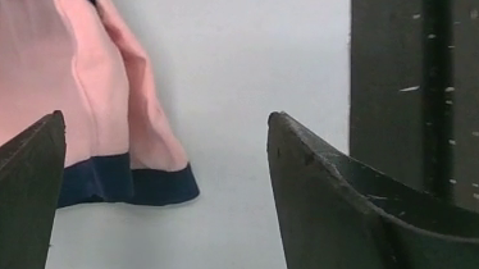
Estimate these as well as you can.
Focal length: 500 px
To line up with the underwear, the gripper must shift left.
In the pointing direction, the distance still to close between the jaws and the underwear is 3.2 in.
